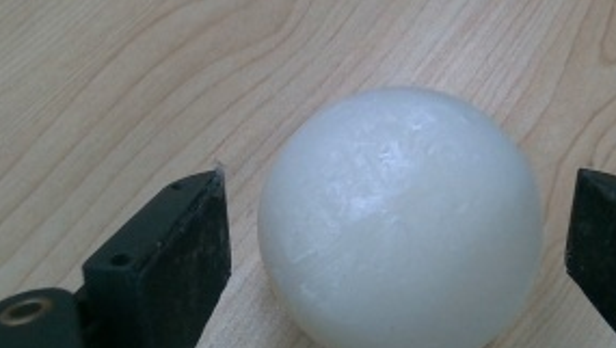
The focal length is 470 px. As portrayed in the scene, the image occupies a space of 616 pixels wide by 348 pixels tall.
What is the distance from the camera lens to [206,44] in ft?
0.53

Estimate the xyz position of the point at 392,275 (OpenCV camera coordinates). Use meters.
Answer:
(0.018, 0.021, 0.097)

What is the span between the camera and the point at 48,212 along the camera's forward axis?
0.492ft

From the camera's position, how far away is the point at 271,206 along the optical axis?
108 mm

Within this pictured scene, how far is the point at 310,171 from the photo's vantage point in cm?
10.5

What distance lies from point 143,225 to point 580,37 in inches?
5.58

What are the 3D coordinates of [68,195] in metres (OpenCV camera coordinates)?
(-0.073, 0.007, 0.151)

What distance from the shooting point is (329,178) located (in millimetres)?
103

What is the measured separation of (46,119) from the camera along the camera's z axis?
0.16 meters

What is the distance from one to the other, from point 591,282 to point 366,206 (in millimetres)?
47

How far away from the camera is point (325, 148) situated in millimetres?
106

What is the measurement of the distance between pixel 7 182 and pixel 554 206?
0.17m

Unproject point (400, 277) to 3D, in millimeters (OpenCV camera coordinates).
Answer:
(19, 22, 96)

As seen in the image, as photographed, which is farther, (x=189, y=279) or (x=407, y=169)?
(x=407, y=169)

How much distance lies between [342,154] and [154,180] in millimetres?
70

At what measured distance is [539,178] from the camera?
133mm

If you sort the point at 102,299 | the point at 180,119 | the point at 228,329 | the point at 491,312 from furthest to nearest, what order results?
1. the point at 180,119
2. the point at 228,329
3. the point at 491,312
4. the point at 102,299

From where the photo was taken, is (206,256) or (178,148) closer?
(206,256)

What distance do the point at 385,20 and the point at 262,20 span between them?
41 mm

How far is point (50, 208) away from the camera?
150mm

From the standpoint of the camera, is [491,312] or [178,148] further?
[178,148]

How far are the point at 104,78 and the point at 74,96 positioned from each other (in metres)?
0.01

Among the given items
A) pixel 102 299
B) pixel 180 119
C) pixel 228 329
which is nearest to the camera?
pixel 102 299
